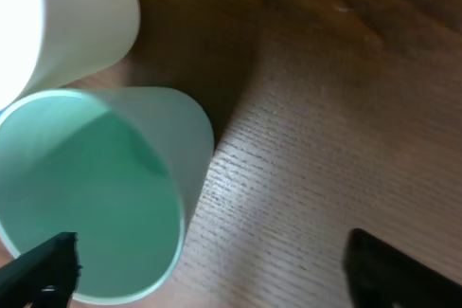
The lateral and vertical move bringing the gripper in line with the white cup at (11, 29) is 9.0 centimeters to the left and 5.5 centimeters up.
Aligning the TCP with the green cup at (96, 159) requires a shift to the left.
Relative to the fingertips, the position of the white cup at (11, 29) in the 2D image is higher.
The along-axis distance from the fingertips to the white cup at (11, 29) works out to 8.0 centimeters.
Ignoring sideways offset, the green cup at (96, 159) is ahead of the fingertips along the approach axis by 6.4 centimeters.
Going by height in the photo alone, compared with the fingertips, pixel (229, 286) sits lower.
